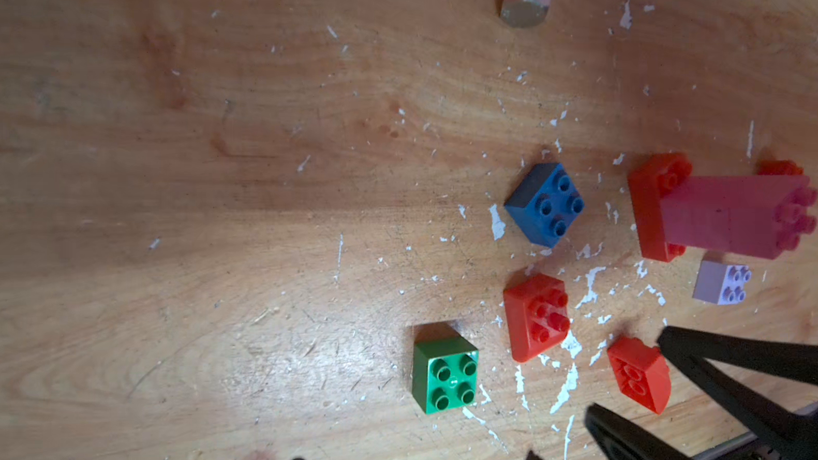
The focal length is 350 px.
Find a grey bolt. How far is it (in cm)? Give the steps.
Location: (522, 1)
Opposite edges: (502, 2), (551, 2)
Size in the image = 551 - 502 = 49 px
True size ~ 2.2 cm
Depth = focal length * true size / size in the image = 350 * 2.2 / 49 = 15.7 cm
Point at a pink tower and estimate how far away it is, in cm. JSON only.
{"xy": [734, 218], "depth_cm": 19.6}
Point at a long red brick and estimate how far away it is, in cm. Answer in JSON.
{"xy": [649, 208], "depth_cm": 23.7}
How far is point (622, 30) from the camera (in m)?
0.209
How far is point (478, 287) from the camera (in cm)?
20.8
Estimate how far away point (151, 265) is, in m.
0.140
